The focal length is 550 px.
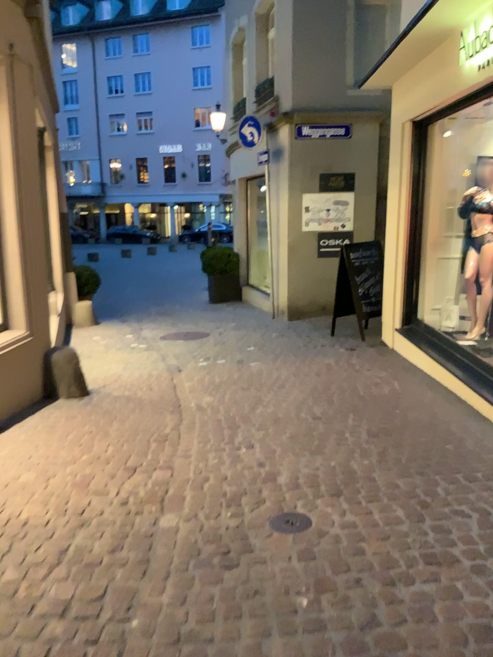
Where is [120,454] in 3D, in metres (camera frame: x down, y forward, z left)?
(0.86, 3.55, 0.81)

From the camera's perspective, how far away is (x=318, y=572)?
87.7 inches

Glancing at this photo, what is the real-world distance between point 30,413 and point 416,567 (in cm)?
328

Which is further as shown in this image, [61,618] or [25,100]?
[25,100]

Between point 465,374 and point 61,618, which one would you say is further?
point 465,374

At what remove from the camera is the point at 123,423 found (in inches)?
163

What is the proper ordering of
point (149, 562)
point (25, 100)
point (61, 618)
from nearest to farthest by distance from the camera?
point (61, 618) → point (149, 562) → point (25, 100)

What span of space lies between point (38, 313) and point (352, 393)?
2.74 metres

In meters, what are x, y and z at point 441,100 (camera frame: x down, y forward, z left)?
(-1.84, 4.55, -1.63)

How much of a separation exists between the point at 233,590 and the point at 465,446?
1.97m

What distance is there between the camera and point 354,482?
304 cm

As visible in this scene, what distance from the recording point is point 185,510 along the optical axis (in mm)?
2805

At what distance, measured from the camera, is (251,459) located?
344cm

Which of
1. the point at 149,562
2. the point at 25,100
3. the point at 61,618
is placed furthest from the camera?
the point at 25,100

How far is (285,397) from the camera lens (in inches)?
183

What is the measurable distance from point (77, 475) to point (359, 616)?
6.18 feet

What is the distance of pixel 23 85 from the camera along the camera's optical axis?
4434 mm

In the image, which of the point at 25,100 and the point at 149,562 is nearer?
the point at 149,562

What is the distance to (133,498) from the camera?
9.66 feet

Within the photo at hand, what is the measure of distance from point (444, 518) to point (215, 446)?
1.57m

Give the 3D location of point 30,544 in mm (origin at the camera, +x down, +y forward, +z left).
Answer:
(1002, 2469, 965)

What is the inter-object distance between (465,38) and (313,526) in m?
3.53

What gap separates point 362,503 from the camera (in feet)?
9.18
